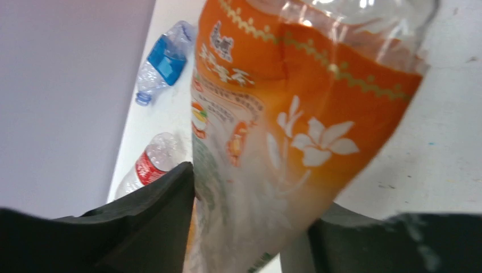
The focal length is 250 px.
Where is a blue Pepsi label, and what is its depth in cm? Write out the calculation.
Pixel: (167, 65)
Edge pixels: (154, 46), (180, 74)
Span in the image = √((180 − 154)² + (74 − 46)²) = 38 px
Real span ≈ 8.4 cm
Distance = focal length × real span ÷ span in the image = 250 × 8.4 ÷ 38 = 55.3 cm
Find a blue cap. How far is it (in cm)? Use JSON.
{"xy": [144, 98], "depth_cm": 55.1}
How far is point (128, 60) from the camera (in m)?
0.645
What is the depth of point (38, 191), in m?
0.552
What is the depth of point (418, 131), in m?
0.226
